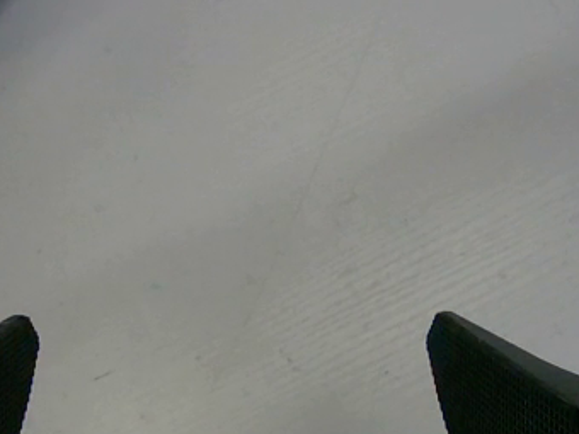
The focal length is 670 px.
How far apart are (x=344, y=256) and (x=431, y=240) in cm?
4.0

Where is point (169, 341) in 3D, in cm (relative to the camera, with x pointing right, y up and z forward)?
(-5.9, -6.1, 32.4)

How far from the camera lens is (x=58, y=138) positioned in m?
0.368

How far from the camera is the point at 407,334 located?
0.981 ft

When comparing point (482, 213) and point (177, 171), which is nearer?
point (482, 213)

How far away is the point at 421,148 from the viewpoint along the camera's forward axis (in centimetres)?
31.8

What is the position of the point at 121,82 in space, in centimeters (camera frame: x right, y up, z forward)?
(-9.3, 7.4, 36.6)

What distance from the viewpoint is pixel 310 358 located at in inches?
12.05

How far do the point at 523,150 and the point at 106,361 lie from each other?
0.728 ft

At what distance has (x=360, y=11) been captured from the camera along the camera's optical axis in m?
0.342

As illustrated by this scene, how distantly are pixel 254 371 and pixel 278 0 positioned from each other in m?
0.191

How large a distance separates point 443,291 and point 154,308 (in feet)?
0.456

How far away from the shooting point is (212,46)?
358mm

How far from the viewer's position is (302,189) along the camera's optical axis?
12.86 inches

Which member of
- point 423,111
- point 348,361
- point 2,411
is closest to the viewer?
point 2,411

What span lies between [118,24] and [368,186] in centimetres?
17.3

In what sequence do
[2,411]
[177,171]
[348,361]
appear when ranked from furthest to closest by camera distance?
[177,171]
[348,361]
[2,411]

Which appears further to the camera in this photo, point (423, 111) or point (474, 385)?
point (423, 111)

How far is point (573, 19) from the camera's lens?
31.6 centimetres

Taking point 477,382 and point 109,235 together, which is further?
point 109,235

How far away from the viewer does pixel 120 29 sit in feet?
1.229

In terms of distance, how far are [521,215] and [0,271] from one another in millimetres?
267

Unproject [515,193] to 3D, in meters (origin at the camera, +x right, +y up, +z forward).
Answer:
(0.099, 0.010, 0.303)
